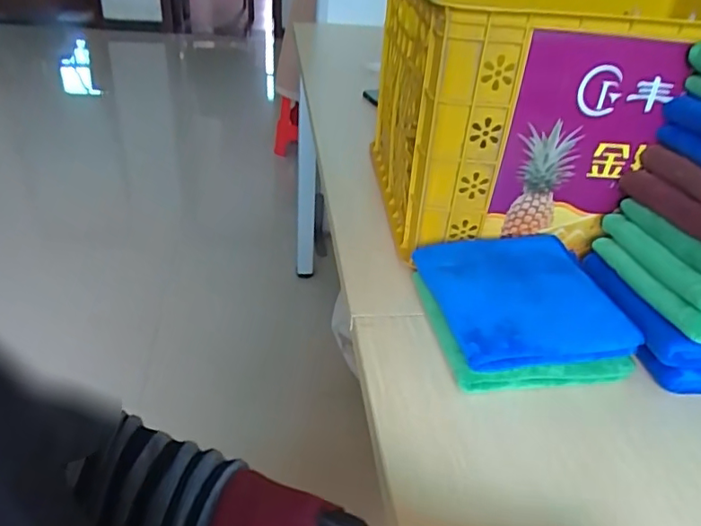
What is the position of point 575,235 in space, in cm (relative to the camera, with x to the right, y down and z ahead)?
(26.3, -3.2, 65.1)

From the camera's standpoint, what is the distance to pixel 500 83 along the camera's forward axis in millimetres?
566

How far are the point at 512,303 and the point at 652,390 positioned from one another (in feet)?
0.51

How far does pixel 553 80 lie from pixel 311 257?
1.61 metres

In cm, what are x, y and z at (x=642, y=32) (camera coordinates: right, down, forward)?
(30.3, -23.9, 57.8)

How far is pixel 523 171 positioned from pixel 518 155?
19 millimetres

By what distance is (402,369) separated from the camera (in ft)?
1.69

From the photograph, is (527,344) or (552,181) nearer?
(527,344)

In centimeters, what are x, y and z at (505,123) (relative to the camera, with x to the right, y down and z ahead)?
(15.7, -14.1, 56.7)

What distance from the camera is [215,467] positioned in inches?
13.07

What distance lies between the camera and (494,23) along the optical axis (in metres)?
0.55

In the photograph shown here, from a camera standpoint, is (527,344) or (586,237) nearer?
(527,344)

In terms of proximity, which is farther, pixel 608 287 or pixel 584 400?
pixel 608 287

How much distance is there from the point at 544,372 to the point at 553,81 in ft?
1.10

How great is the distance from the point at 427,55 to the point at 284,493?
492 mm

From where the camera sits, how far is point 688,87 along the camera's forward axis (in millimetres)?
568

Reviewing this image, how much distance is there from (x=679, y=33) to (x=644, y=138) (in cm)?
11.0

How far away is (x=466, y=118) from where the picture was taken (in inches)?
22.46

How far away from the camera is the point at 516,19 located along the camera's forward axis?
531 millimetres

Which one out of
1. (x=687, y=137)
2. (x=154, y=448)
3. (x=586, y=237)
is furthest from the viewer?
(x=586, y=237)

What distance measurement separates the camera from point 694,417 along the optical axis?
503 mm

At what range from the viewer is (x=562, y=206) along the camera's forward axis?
628 mm

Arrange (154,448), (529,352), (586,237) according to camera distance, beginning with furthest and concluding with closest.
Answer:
1. (586,237)
2. (529,352)
3. (154,448)
